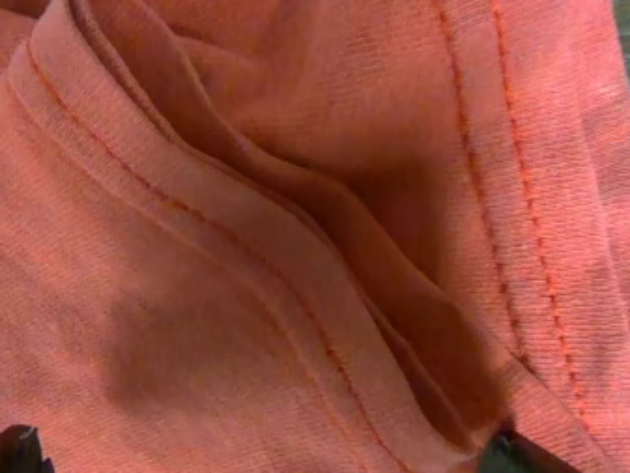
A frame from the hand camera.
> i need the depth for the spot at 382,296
Roughly 9.4 centimeters.
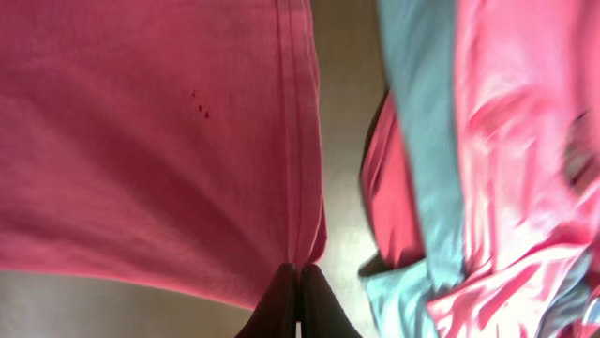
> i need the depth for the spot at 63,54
Roughly 24.7 centimeters.
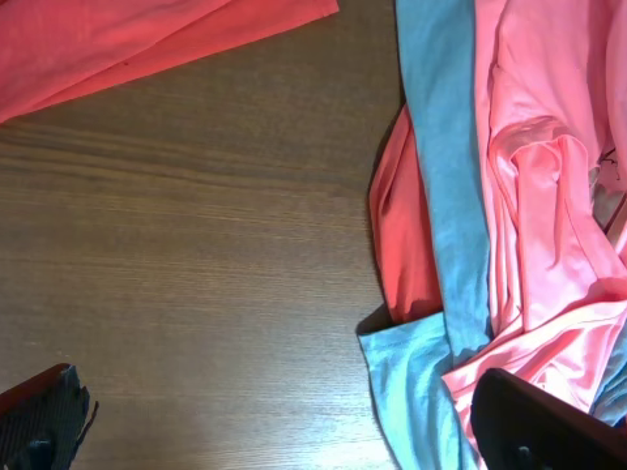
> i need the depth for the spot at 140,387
Roughly 33.3 centimeters.
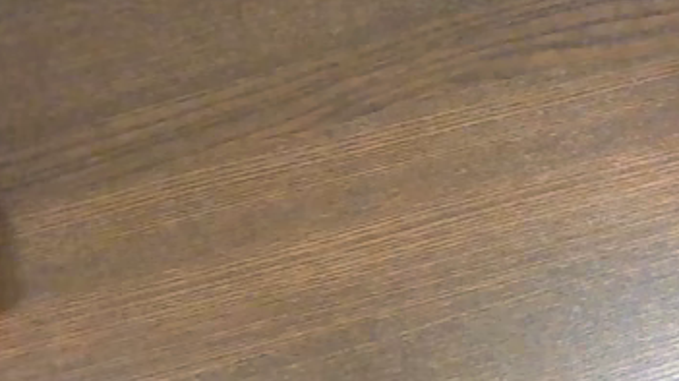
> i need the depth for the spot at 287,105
Roughly 31.9 centimeters.
